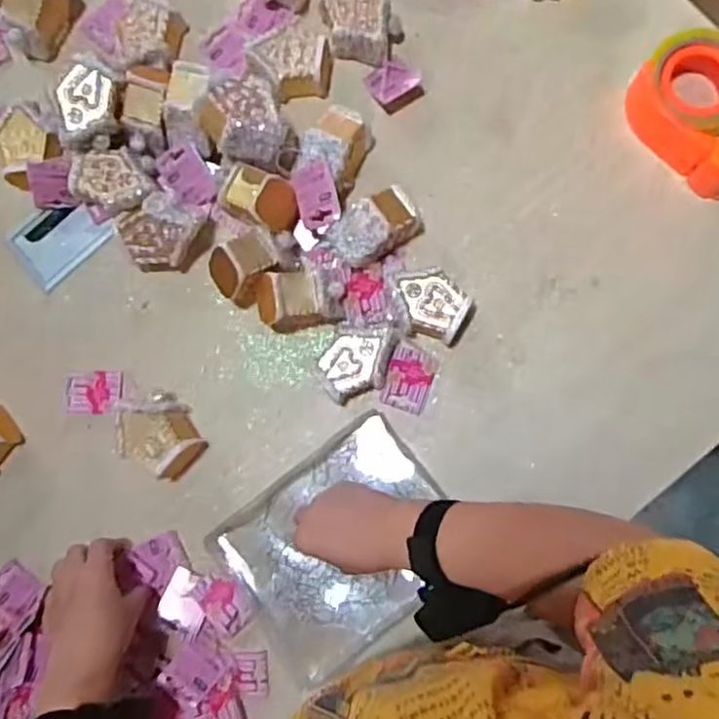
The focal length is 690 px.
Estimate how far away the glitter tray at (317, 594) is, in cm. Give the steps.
Opposite edges: (259, 615), (434, 479)
True size ≈ 21.7 cm
Apparent size = √((434 - 259)² + (615 - 479)²) = 222 px
Distance = focal length · true size / apparent size = 690 · 21.7 / 222 = 67.4 cm
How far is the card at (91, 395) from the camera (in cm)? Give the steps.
Opposite edges: (65, 392), (122, 392)
True size ≈ 6.0 cm
Apparent size = 122 - 65 = 57 px
Distance = focal length · true size / apparent size = 690 · 6.0 / 57 = 72.6 cm
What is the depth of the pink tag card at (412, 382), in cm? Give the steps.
Opposite edges: (420, 347), (399, 409)
True size ≈ 6.6 cm
Apparent size = √((420 - 399)² + (409 - 347)²) = 65 px
Distance = focal length · true size / apparent size = 690 · 6.6 / 65 = 70.1 cm
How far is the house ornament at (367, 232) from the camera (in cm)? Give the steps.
Opposite edges: (331, 250), (414, 204)
True size ≈ 9.3 cm
Apparent size = √((414 - 331)² + (250 - 204)²) = 95 px
Distance = focal length · true size / apparent size = 690 · 9.3 / 95 = 67.5 cm
